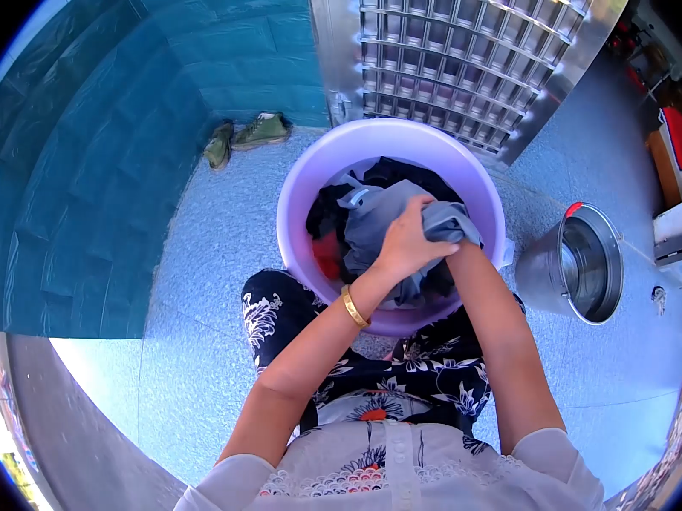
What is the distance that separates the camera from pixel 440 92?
0.585m

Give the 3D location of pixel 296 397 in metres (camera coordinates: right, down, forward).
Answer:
(-0.055, 0.173, 0.282)

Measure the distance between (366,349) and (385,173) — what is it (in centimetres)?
52.6

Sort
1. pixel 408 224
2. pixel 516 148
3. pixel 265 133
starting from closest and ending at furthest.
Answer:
1. pixel 408 224
2. pixel 516 148
3. pixel 265 133

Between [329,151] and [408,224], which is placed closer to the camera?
[408,224]

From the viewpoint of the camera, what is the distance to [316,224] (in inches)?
28.15

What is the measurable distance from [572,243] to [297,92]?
97.1 centimetres

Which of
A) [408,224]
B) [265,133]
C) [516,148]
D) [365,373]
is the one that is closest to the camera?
[408,224]

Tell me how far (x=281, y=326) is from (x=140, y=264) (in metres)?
0.748

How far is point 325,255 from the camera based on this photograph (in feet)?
2.355

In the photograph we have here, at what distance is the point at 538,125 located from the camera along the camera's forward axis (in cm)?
50.7

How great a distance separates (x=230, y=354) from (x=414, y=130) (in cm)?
86.5

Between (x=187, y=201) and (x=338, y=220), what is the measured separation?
2.032 feet

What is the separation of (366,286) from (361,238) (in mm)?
403

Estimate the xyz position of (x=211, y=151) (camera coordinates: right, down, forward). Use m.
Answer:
(-0.475, -0.382, 0.823)

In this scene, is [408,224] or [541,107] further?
[541,107]

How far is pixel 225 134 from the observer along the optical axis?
0.830 metres

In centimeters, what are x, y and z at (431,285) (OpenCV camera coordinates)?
(24.5, 8.1, 67.4)

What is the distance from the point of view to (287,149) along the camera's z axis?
2.925 feet

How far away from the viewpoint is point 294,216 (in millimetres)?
638

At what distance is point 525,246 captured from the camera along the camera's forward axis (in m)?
0.732

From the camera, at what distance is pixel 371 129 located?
0.660 m
